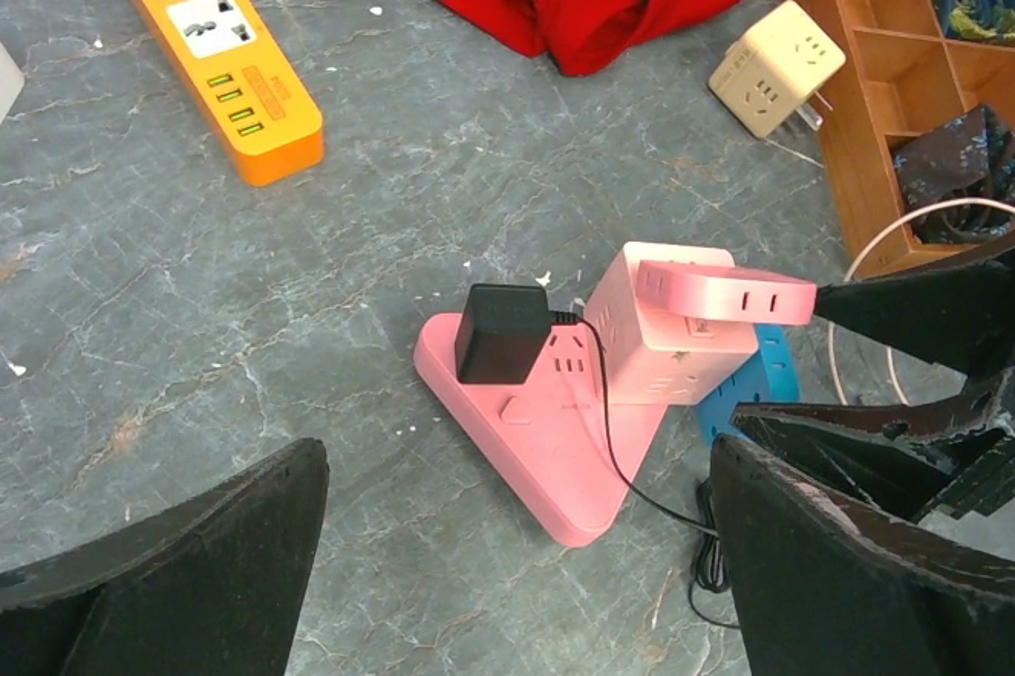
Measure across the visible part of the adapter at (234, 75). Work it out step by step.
Actual size ≈ 5.3 cm
Endpoints: (195, 100), (279, 48)
Size in the image = √((279 - 195)² + (100 - 48)²) = 99 px
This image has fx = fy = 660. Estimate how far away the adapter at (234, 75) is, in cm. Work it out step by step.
Depth = focal length × actual size / size in the image = 660 × 5.3 / 99 = 35.3 cm
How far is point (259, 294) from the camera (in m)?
0.344
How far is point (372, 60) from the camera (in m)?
0.402
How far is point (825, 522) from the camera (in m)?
0.095
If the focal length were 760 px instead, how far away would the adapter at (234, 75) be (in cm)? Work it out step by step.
Depth = focal length × actual size / size in the image = 760 × 5.3 / 99 = 40.7 cm
